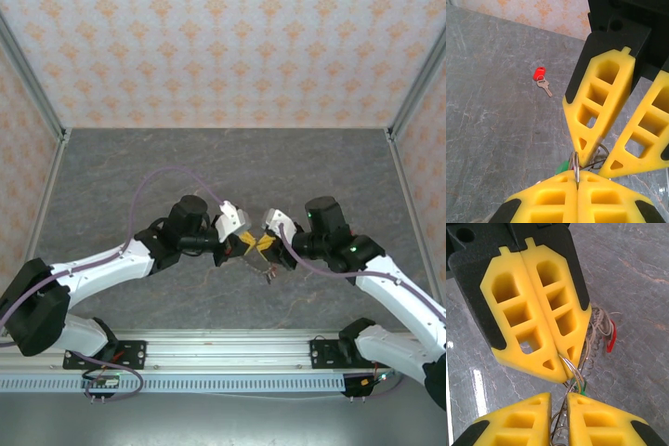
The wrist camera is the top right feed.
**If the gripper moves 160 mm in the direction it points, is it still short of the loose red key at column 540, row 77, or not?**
yes

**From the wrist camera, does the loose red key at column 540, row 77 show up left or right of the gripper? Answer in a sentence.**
The loose red key at column 540, row 77 lies to the gripper's left.

